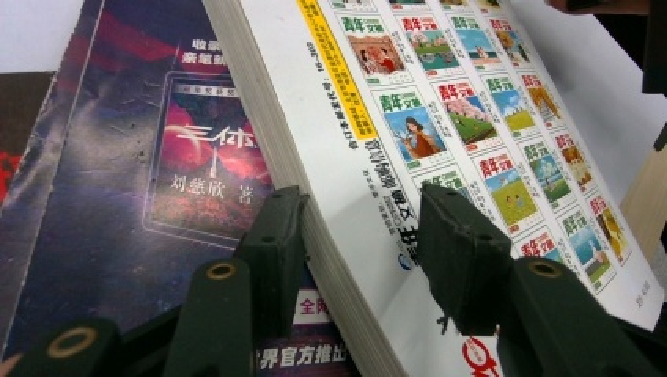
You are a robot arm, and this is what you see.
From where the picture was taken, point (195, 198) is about 11.4 centimeters away.
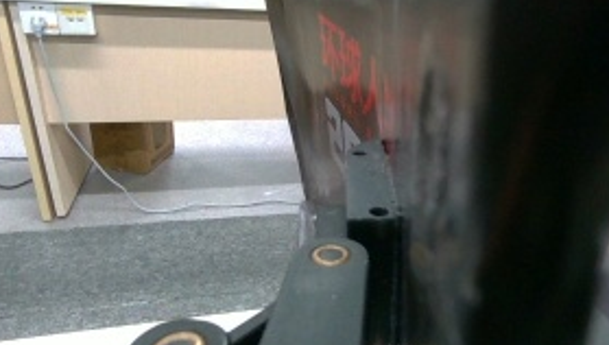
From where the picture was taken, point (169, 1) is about 128.9 centimeters away.
